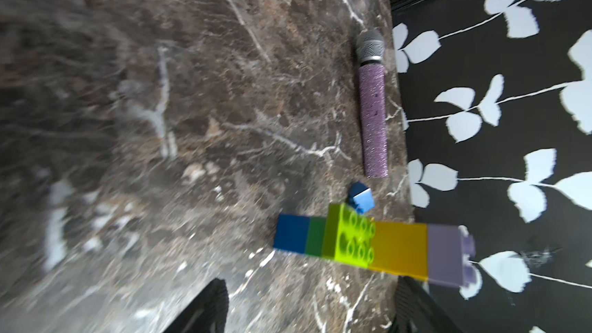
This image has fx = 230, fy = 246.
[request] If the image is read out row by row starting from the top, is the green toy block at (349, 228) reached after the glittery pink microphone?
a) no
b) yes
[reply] b
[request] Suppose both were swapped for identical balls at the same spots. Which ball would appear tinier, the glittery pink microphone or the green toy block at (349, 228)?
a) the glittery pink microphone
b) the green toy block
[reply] a
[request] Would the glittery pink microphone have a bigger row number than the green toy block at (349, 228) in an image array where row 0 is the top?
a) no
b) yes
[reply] a
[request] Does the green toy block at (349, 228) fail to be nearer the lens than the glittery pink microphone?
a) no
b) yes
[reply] a
